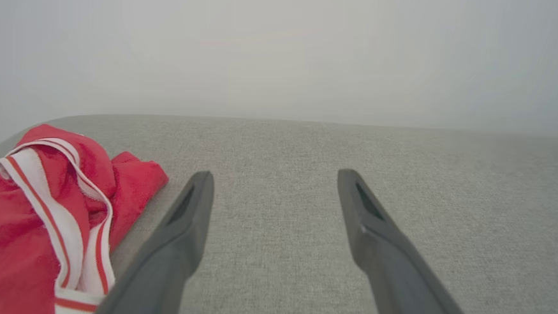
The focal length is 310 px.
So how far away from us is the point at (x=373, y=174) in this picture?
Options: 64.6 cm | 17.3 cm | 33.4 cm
33.4 cm

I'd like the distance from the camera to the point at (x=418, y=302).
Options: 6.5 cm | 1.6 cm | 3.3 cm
6.5 cm

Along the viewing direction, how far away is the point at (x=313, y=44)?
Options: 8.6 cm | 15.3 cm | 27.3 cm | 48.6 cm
48.6 cm

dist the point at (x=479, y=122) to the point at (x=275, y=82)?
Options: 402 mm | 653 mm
402 mm

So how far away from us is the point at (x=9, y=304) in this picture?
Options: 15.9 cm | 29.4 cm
15.9 cm

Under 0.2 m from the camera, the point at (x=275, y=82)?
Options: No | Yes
No

